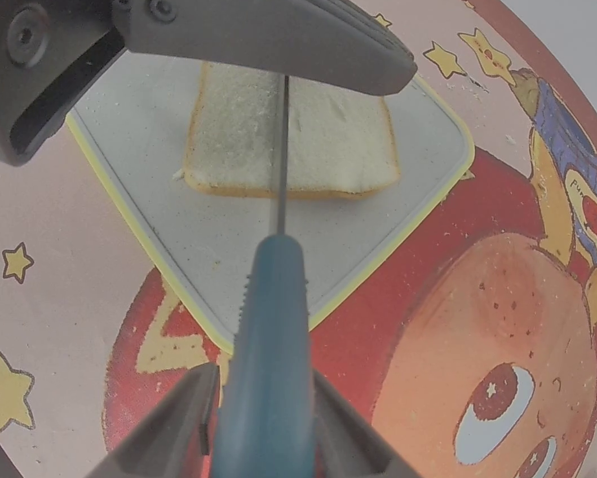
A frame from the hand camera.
point (211, 220) z distance from camera: 13cm
distance from the cutting board at (212, 238) to the bread at (296, 139): 6cm
measured distance point (393, 167) to point (113, 129): 15cm
camera-to-cutting board at (212, 238) distance: 13cm
camera range gap point (462, 84) over the bread at (296, 139): 6cm
